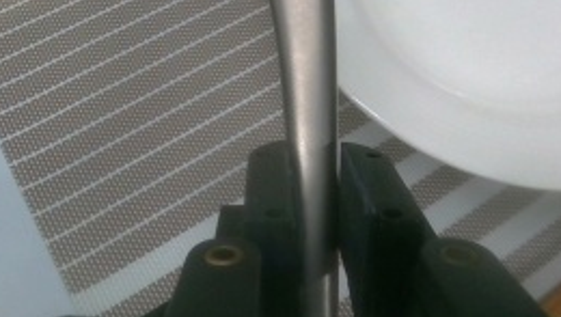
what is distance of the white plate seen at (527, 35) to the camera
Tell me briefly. The white plate seen at (527, 35) sits about 224 mm away.
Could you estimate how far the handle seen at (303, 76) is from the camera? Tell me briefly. Looks like 94 mm.
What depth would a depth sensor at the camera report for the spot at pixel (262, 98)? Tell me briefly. It's roughly 211 mm from the lens.
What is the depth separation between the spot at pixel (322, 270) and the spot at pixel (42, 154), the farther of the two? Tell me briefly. That's about 106 mm.
